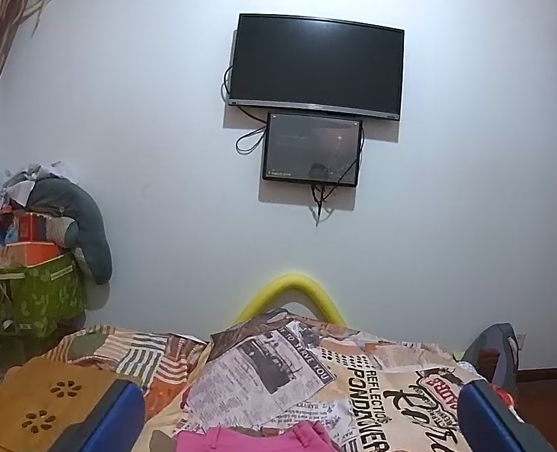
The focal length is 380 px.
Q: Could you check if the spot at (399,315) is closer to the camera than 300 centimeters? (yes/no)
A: Yes
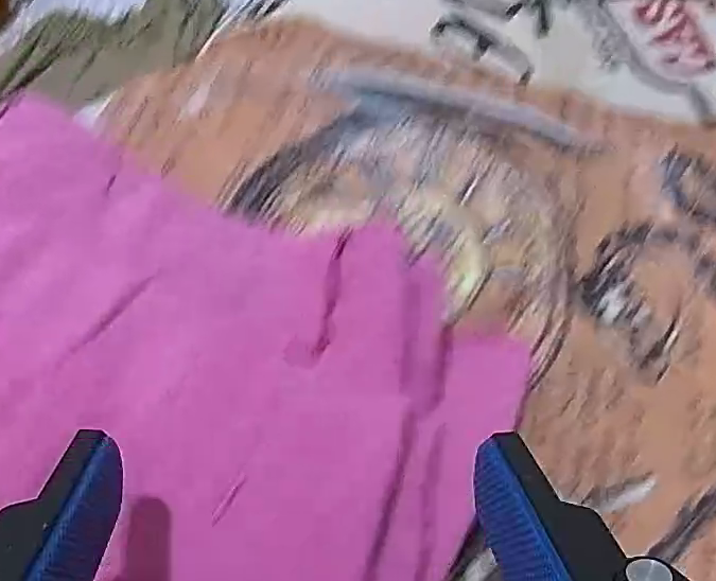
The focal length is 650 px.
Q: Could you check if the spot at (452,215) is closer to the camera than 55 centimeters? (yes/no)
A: Yes
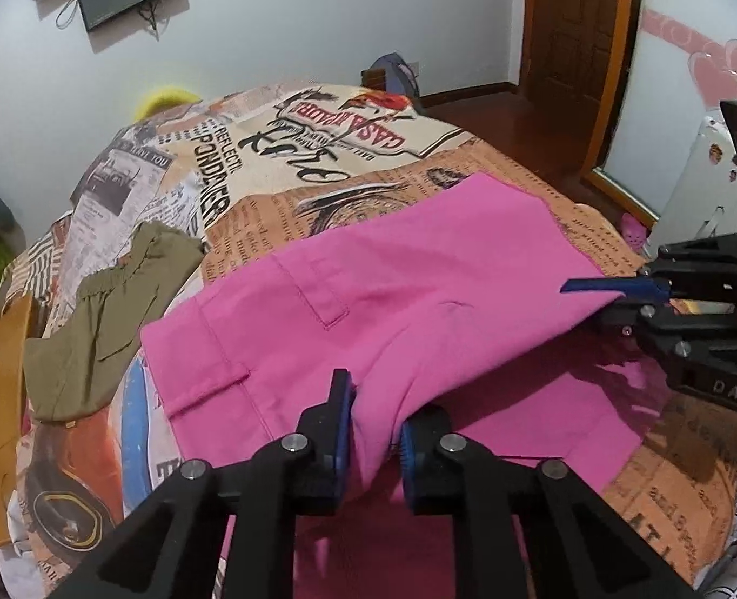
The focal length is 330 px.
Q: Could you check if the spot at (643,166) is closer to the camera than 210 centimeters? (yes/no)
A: Yes
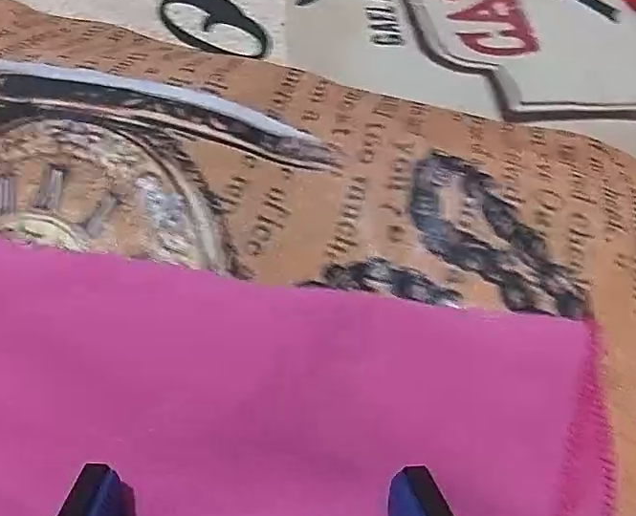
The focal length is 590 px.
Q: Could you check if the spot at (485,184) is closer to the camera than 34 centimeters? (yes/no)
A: Yes
